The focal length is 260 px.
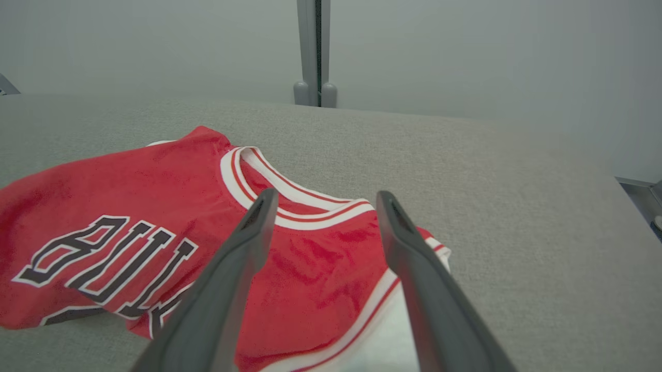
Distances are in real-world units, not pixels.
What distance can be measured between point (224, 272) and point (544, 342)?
23.8 centimetres

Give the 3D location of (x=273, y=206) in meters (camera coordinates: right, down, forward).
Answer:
(-0.022, 0.009, 0.097)

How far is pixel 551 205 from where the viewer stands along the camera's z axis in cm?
25.8

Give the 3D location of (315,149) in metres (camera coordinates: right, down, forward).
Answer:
(-0.018, -0.040, 0.299)

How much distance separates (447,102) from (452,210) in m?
0.460

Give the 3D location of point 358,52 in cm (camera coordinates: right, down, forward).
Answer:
(6.0, -28.7, 55.3)

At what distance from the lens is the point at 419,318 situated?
6.6cm

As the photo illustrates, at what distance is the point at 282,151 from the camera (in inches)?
11.60

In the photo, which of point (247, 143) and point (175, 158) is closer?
point (175, 158)

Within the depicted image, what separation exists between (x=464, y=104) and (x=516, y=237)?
47.9 centimetres

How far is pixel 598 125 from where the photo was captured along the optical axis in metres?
0.605

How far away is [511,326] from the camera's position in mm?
186

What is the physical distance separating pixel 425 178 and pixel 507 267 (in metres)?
0.110

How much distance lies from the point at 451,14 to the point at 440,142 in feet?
1.074

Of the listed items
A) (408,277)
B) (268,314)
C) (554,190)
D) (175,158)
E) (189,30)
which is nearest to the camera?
(408,277)

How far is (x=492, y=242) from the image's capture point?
9.00 inches

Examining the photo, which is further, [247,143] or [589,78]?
[589,78]

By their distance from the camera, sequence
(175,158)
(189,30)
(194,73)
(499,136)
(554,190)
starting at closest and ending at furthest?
(175,158) < (554,190) < (499,136) < (189,30) < (194,73)

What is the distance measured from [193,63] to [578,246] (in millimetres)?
774

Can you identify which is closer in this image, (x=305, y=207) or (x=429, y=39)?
(x=305, y=207)

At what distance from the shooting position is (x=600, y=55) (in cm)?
48.5

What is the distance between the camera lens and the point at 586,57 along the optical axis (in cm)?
49.3

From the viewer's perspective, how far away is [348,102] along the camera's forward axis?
0.649m
